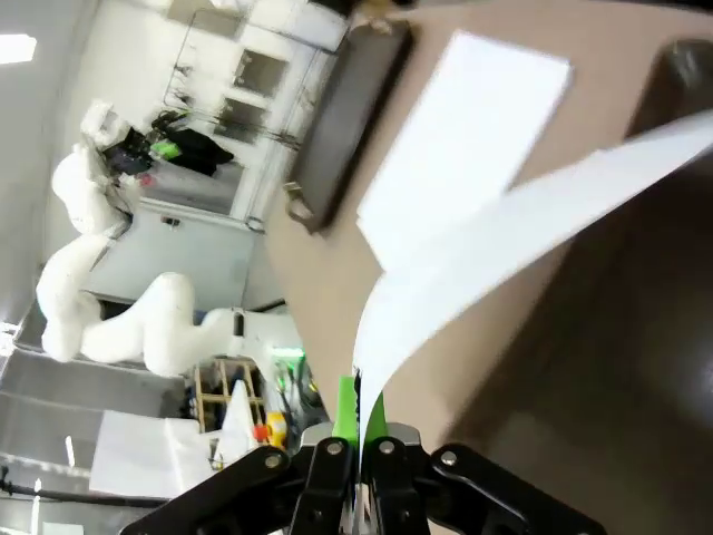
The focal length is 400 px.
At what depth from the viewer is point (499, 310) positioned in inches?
12.93

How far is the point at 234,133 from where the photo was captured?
407.2 centimetres

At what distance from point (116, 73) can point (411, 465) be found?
4594 mm

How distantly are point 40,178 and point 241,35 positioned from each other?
104.35 inches

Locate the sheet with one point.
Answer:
(501, 246)

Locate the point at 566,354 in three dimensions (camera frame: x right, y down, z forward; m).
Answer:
(0.148, 0.054, 0.259)

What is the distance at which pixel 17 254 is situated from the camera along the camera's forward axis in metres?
3.133

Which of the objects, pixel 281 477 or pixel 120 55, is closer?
pixel 281 477

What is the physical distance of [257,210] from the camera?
184.48 inches

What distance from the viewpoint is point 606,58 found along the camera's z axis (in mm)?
255

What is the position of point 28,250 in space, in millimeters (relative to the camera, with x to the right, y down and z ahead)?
(-3714, -323, 3426)

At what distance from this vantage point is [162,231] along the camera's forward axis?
4.353 m

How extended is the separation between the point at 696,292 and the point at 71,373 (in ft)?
14.526

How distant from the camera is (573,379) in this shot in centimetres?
25.0

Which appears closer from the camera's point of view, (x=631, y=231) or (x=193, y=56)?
(x=631, y=231)

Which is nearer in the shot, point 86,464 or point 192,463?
point 192,463

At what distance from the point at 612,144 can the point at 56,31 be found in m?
4.132

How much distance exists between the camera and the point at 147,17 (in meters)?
3.049
